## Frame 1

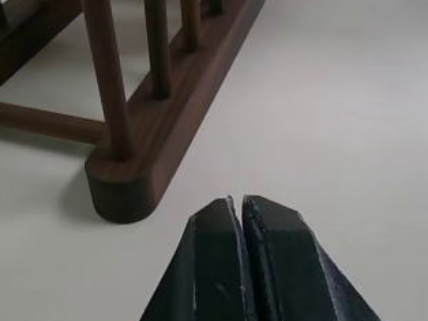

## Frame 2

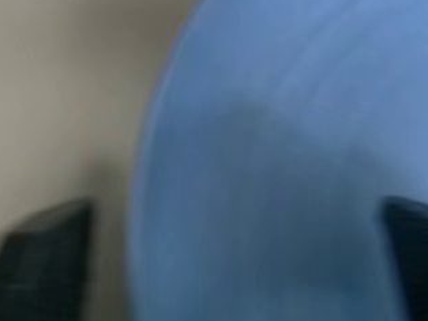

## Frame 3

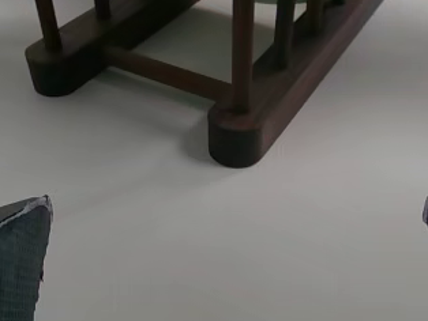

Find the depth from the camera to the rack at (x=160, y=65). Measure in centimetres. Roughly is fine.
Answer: 23 cm.
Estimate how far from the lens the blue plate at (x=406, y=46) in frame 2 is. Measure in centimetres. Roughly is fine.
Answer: 13 cm.
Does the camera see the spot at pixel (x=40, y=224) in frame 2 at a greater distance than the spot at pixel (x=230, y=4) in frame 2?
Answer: No.
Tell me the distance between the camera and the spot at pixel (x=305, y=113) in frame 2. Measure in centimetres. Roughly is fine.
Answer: 12 cm from the camera.
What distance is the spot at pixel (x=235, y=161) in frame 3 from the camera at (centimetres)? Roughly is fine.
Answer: It's 20 cm away.
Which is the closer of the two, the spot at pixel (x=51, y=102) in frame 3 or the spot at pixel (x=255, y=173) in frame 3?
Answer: I'd say the spot at pixel (x=255, y=173) in frame 3.
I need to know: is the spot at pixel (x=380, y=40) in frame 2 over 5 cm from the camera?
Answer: Yes.
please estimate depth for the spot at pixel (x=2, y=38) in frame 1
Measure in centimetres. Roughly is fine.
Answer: 25 cm or so.
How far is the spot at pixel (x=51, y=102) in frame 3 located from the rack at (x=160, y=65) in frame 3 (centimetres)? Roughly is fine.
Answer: Roughly 5 cm in a straight line.
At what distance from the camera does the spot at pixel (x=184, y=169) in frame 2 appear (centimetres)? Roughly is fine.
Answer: Estimated at 11 cm.
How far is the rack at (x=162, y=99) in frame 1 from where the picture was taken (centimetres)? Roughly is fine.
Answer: Estimated at 21 cm.
